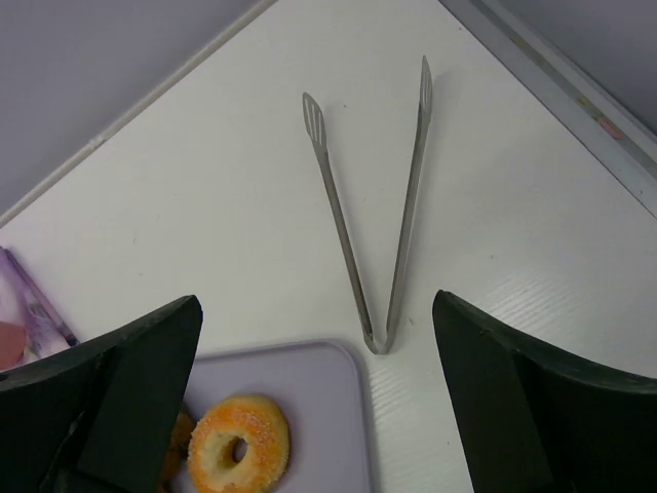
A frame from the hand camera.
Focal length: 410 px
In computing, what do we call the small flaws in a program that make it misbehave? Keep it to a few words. Software bugs
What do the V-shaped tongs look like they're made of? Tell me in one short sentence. They look like they're made of metal.
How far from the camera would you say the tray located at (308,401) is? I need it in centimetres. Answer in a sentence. I'd say 35.0 cm.
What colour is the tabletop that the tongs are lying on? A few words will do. White or off-white
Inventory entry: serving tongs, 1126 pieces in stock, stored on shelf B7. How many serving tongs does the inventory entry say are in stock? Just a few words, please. 1126 pieces
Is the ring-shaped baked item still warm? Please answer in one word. Unknown
